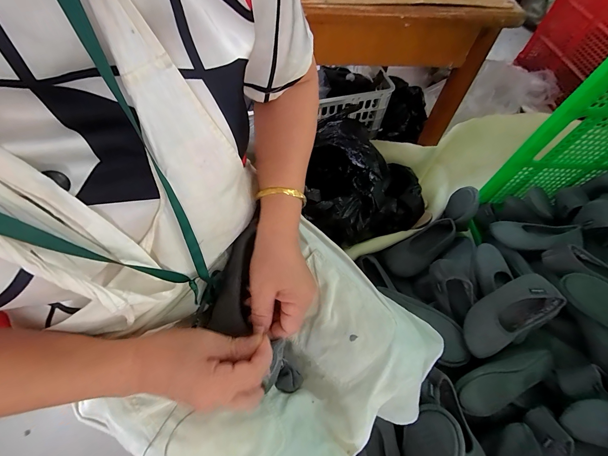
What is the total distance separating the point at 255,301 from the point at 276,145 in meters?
0.172

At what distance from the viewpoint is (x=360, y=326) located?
1.170 ft

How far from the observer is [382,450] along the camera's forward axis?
1.721 ft

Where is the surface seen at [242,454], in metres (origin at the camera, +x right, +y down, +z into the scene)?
(-0.062, 0.228, 0.287)

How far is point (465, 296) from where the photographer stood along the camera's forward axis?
667 millimetres

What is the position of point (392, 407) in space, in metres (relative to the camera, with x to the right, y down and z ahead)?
(0.120, 0.244, 0.388)

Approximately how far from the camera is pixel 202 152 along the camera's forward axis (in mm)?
206

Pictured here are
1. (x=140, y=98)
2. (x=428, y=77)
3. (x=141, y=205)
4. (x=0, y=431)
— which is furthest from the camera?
(x=428, y=77)

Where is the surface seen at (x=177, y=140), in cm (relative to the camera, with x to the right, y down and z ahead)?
(-8.3, -5.7, 18.7)

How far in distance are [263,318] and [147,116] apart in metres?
0.217

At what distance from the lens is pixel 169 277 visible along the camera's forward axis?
253 millimetres

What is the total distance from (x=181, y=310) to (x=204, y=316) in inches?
1.14

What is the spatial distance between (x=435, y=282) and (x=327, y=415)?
0.439 metres

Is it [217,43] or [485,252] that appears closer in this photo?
[217,43]

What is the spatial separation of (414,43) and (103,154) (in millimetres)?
628

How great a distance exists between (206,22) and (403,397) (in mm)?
436

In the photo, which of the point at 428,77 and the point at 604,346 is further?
the point at 428,77

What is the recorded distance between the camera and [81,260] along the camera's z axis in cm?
18.3

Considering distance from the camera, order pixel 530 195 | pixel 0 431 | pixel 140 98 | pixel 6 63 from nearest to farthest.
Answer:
pixel 6 63, pixel 140 98, pixel 0 431, pixel 530 195

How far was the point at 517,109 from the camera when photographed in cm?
114.2

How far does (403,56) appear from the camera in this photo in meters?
0.599

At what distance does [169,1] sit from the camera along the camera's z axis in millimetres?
153

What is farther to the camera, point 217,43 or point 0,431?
point 0,431
